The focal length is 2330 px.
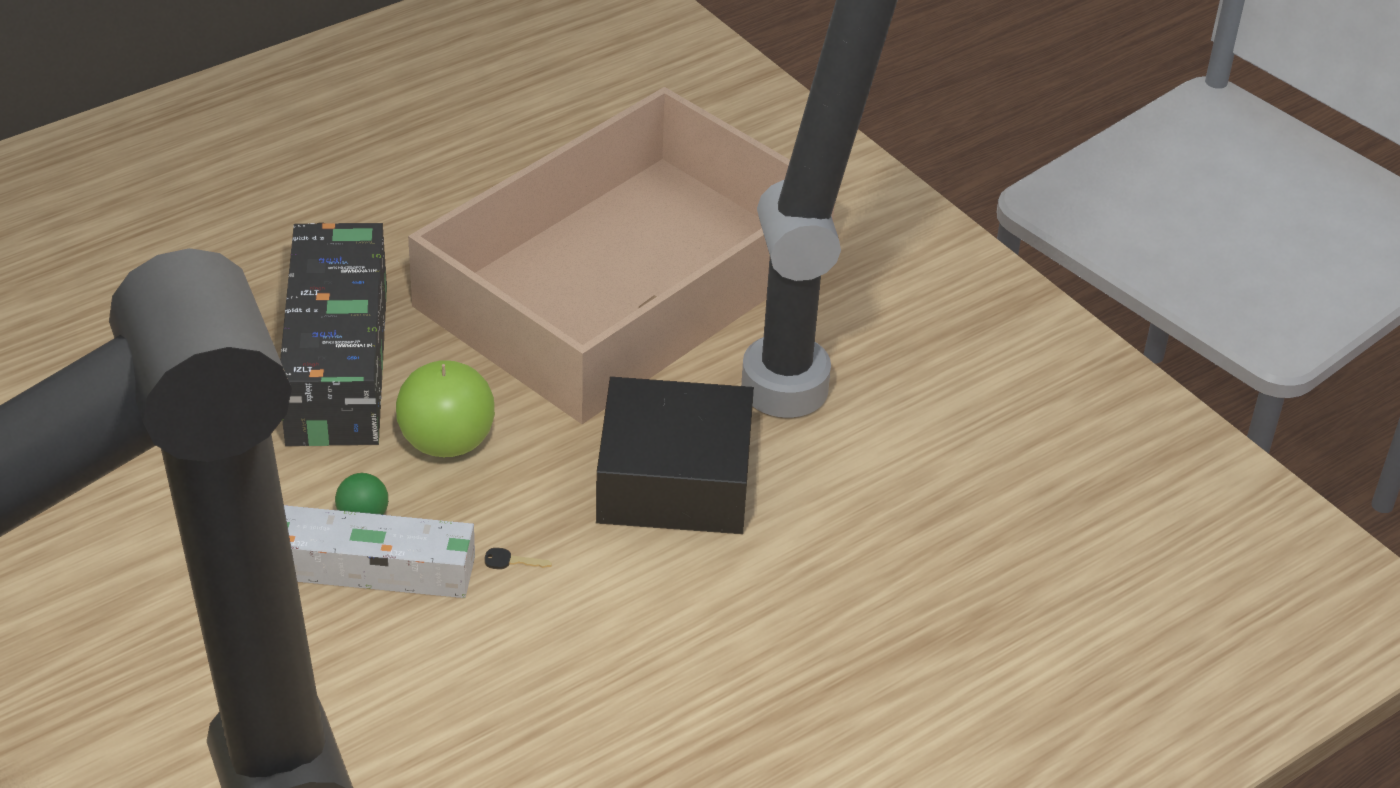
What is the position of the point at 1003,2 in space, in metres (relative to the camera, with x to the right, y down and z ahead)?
(0.503, -0.649, 3.866)

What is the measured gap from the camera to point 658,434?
1.757m

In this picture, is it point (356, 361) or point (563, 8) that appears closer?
point (356, 361)

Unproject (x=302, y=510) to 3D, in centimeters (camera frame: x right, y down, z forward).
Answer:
(-29.1, 8.5, 171.1)

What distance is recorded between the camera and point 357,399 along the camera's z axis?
1781 mm

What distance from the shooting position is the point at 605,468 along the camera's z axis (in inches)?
68.01

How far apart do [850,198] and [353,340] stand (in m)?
0.500

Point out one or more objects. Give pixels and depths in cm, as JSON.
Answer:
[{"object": "box", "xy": [381, 551], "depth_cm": 168.4}]

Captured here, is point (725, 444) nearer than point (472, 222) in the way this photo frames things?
Yes

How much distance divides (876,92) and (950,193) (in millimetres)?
271

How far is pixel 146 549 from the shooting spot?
1.725 m

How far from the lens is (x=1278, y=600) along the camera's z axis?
68.19 inches

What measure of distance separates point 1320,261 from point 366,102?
114.2cm

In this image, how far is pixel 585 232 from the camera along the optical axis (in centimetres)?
201.5

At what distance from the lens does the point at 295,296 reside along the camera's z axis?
1837 millimetres

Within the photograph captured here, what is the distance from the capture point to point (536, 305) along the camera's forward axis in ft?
6.369

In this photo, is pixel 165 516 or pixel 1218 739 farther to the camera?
pixel 165 516

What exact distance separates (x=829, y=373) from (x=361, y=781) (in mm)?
514
